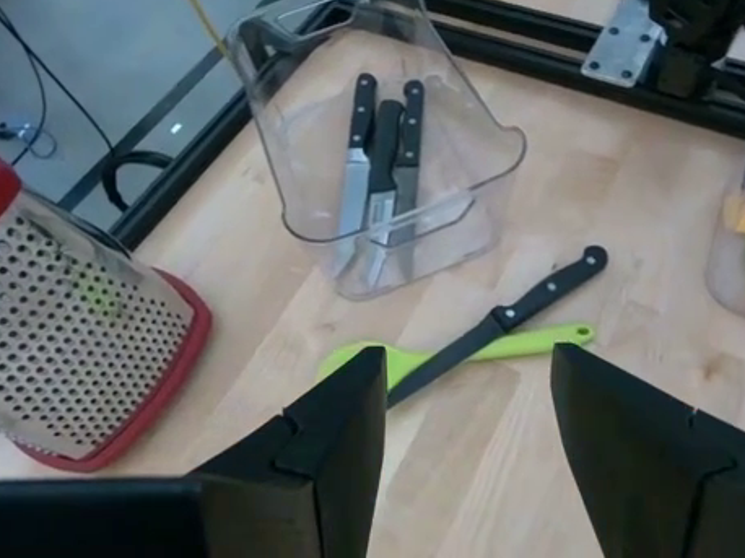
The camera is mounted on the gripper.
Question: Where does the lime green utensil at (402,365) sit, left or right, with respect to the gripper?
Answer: Confirmed: left.

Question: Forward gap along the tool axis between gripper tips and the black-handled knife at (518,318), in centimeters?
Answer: 25 centimeters ahead.

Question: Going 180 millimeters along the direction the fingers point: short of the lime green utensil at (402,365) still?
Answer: yes

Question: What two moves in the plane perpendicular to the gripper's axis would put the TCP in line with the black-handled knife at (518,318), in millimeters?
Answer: Move the gripper 63 millimeters to the right and 109 millimeters down.

